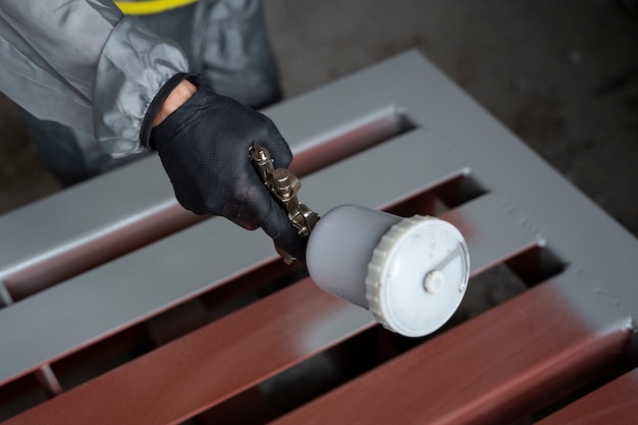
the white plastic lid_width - 3.7 inches
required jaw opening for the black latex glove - 4.2 inches
